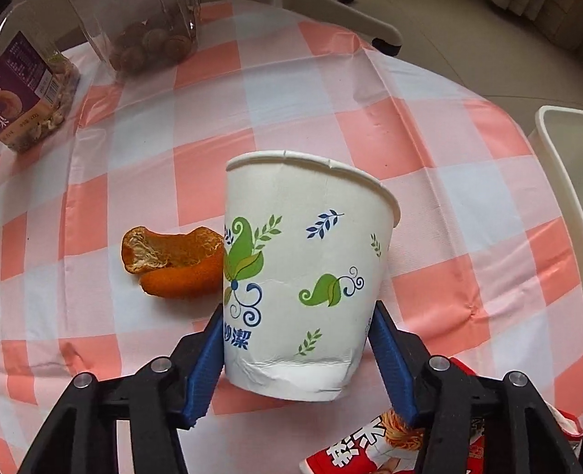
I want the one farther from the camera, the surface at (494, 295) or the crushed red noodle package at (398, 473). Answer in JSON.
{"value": "surface at (494, 295)"}
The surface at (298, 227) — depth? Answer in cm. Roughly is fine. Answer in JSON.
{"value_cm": 9}
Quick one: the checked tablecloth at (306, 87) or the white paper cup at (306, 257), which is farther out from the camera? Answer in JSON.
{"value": "checked tablecloth"}
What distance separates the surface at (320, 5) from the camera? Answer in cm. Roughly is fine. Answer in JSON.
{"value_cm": 45}
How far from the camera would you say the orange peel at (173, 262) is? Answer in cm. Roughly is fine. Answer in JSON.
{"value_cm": 15}
